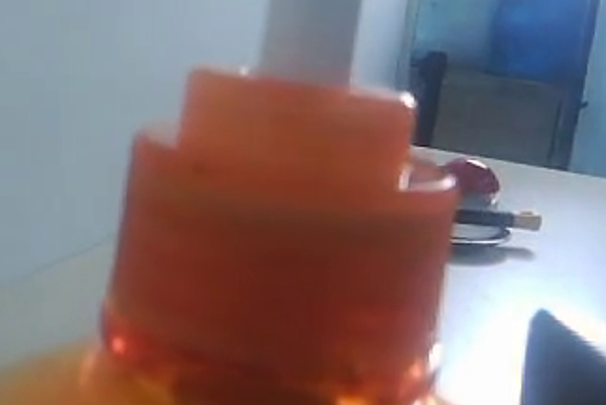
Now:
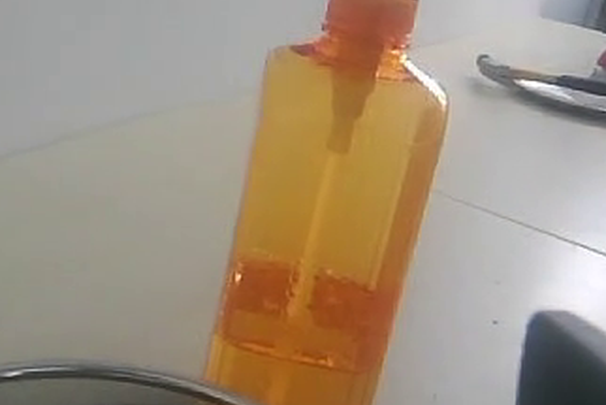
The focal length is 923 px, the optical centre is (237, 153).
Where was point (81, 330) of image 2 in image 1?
out of view
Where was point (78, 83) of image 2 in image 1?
out of view
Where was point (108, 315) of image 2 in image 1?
out of view
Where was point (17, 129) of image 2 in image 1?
out of view
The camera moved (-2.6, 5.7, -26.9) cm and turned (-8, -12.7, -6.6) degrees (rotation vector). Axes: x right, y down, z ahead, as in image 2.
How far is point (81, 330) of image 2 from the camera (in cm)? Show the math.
In image 1: out of view, so can't triangulate
Depth by eye: about 52.5 cm
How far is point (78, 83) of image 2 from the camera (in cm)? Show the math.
In image 1: out of view, so can't triangulate
Depth by eye: about 77.6 cm
